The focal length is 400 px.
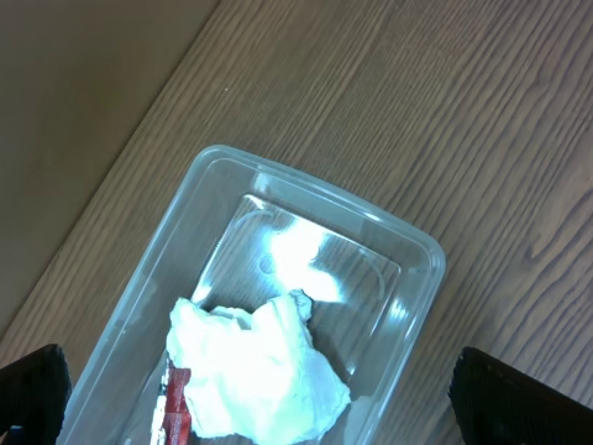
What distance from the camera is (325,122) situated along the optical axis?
1.263ft

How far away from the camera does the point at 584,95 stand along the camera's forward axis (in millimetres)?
363

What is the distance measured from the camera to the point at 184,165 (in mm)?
396

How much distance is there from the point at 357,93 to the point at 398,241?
0.176m

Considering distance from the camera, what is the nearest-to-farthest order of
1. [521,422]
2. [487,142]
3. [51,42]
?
[521,422] → [51,42] → [487,142]

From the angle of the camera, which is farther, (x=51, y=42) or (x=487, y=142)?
(x=487, y=142)

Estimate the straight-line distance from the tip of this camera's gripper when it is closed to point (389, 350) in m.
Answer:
0.197

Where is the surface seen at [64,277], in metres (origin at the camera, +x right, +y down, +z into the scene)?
(-0.238, 0.057, 0.391)

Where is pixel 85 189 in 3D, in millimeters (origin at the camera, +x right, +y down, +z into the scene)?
(-216, -34, 392)

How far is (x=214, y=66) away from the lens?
41.1 centimetres

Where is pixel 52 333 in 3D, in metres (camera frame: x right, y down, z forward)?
(-0.246, 0.112, 0.382)

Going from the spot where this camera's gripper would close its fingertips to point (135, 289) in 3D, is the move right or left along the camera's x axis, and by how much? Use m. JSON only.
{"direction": "left", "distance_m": 0.107}

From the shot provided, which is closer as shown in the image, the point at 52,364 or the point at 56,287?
the point at 52,364

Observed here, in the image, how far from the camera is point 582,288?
336 mm

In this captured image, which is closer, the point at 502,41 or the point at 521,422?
the point at 521,422

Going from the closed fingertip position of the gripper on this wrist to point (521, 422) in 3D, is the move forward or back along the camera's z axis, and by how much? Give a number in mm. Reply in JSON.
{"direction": "back", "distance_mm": 19}

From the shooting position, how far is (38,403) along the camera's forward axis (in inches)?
3.09

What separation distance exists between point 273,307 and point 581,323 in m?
0.240

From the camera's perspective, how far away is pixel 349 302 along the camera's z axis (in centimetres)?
35.4

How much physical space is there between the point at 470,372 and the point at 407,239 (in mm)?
171

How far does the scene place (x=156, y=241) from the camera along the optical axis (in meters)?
0.283

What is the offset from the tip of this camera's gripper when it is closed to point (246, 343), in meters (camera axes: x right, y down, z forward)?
(-0.031, 0.063, 0.226)

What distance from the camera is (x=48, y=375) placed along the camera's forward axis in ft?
0.270

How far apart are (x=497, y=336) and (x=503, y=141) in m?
0.165

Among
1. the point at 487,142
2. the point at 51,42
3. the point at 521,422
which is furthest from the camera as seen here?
the point at 487,142

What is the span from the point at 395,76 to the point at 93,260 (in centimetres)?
34.7

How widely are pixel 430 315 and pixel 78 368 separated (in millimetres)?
332
